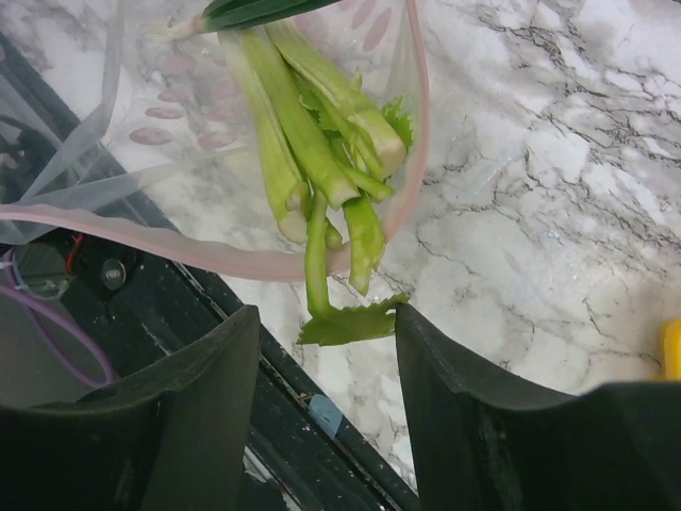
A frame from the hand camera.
<question>Tell me which of pixel [72, 372] and pixel [561, 359] is more distant from the lens.
[1] pixel [561, 359]
[2] pixel [72, 372]</question>
<answer>2</answer>
<question>does pixel [303, 306] sit further than 60 centimetres away from the lens
[1] No
[2] Yes</question>
<answer>1</answer>
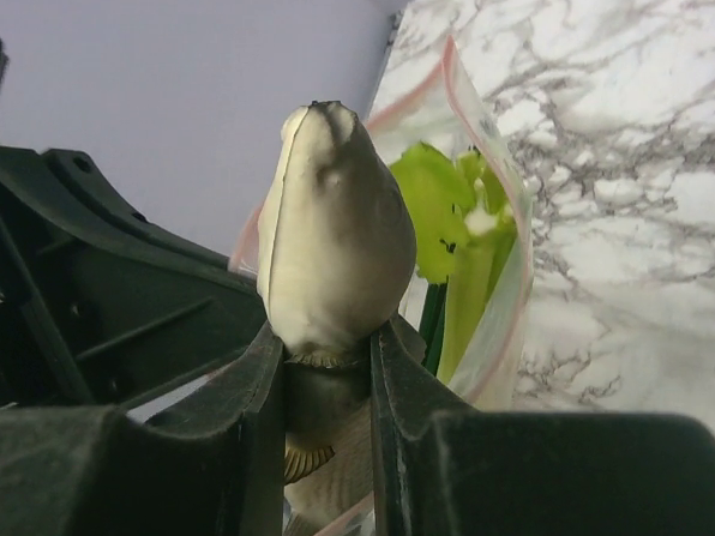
<question>Tell me which of pixel [29, 278] and pixel [638, 56] is more distant from the lens.
[1] pixel [638, 56]
[2] pixel [29, 278]</question>
<answer>1</answer>
<question>does pixel [446, 20] sit further than 33 centimetres away from the lens
[1] Yes
[2] No</question>
<answer>1</answer>
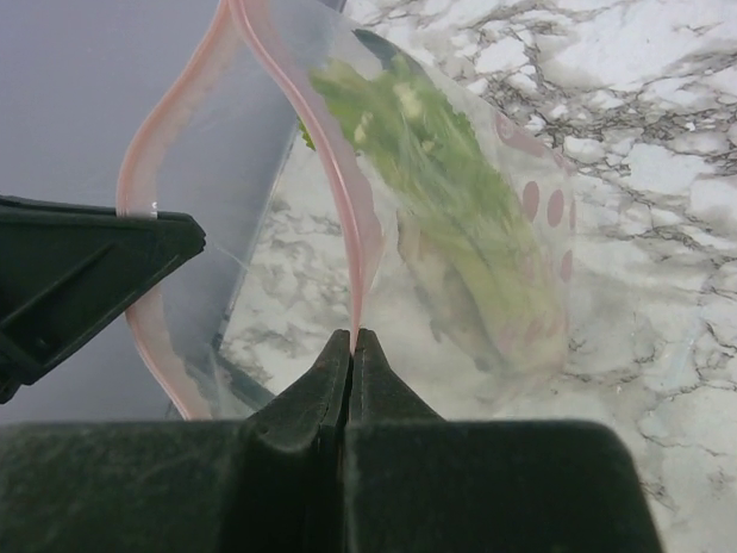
<question>Tell me which of pixel [225, 223] and pixel [4, 222] is more distant from the lens.
[1] pixel [4, 222]
[2] pixel [225, 223]</question>
<answer>2</answer>
<question>does pixel [704, 268] sit further than 18 centimetres away from the lens
[1] No
[2] Yes</question>
<answer>2</answer>
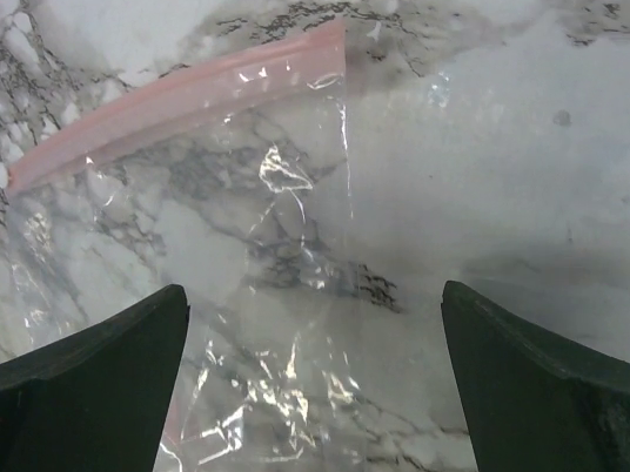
<question>Tell me which of pixel [541, 346] and pixel [596, 419] is more distant from the lens.
[1] pixel [541, 346]
[2] pixel [596, 419]</question>
<answer>1</answer>
<question>does pixel [269, 129] sit further than 10 centimetres away from the lens
[1] No
[2] Yes</question>
<answer>2</answer>
